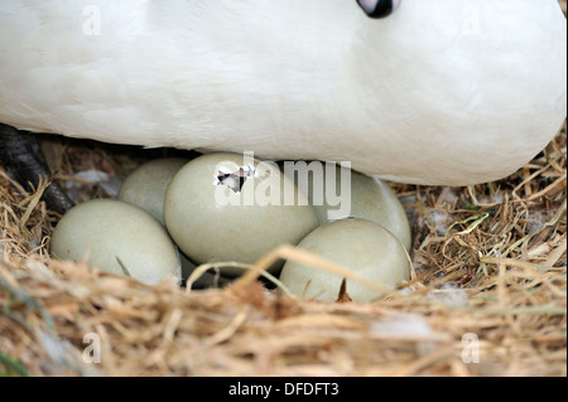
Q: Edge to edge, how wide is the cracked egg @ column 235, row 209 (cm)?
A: The estimated width of the cracked egg @ column 235, row 209 is 8.3 cm.
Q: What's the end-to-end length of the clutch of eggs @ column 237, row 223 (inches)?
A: The actual length of the clutch of eggs @ column 237, row 223 is close to 9.3 in.
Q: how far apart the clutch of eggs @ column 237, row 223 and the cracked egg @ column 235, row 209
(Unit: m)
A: distance from the clutch of eggs @ column 237, row 223 to the cracked egg @ column 235, row 209 is roughly 0.010 m
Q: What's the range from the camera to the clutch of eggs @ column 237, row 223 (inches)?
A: The camera is separated from the clutch of eggs @ column 237, row 223 by 28.6 in.
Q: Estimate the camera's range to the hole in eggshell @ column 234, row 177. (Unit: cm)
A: Relative to the camera, the hole in eggshell @ column 234, row 177 sits at a depth of 73.2 cm.
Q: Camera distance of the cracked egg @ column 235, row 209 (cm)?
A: The depth of the cracked egg @ column 235, row 209 is 72.5 cm.
